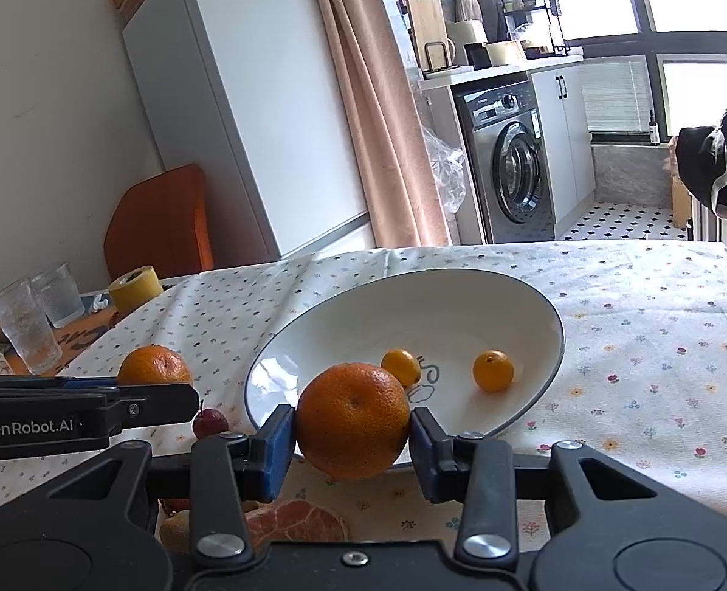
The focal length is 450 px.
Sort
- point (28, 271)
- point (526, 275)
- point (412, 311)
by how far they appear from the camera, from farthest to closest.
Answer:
1. point (28, 271)
2. point (526, 275)
3. point (412, 311)

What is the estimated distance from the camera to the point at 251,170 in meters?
1.043

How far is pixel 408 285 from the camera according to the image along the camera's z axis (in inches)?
14.40

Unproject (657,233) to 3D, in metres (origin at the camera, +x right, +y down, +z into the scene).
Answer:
(1.491, -0.320, 1.937)

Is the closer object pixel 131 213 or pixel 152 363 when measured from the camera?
pixel 152 363

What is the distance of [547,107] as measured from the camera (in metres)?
1.942

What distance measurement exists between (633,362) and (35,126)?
1.541m

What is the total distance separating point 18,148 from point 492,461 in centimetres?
151.2

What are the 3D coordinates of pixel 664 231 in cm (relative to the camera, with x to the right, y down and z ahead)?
(153.1, -33.1, 192.6)

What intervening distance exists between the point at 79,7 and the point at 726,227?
6.542 feet

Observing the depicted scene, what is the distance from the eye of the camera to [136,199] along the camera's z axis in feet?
4.194

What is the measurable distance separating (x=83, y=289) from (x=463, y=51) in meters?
1.889

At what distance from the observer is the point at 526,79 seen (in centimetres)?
179.9

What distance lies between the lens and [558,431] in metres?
0.228

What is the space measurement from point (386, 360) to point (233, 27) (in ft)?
3.289

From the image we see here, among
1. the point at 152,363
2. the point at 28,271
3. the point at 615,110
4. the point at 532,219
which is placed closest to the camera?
the point at 152,363

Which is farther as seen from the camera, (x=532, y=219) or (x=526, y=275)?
(x=532, y=219)

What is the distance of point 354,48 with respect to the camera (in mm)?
1132

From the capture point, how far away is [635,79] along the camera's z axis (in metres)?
2.056

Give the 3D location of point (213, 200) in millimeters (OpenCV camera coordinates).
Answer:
(-421, -270, 1214)

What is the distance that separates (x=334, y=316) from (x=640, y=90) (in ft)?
8.700

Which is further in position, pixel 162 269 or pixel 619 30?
pixel 619 30

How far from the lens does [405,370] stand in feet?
0.946
